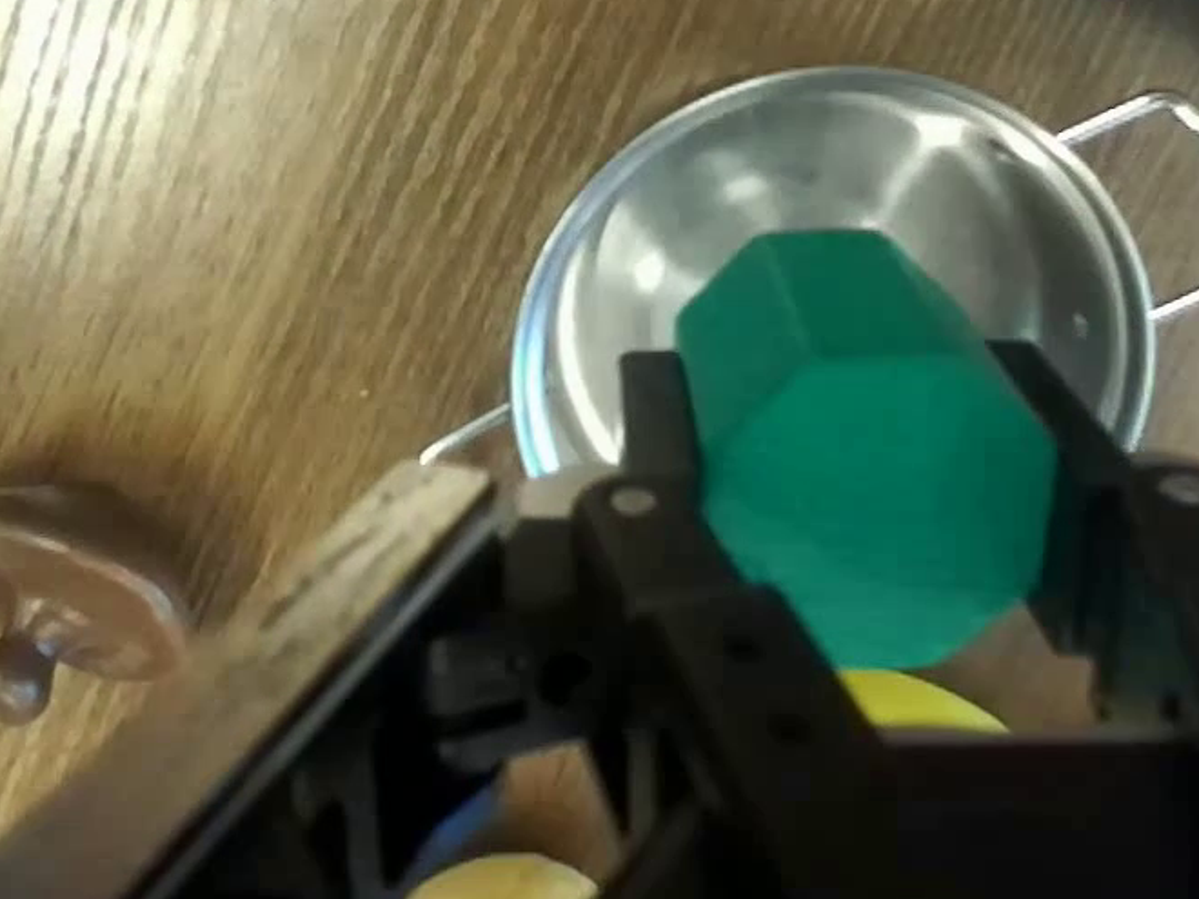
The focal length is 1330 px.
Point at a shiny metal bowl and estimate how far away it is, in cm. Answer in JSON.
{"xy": [812, 149], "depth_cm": 20.5}
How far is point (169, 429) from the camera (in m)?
0.236
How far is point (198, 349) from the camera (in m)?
0.232
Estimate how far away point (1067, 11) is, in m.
0.219
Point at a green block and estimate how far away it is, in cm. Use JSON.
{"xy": [869, 431], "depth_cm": 13.9}
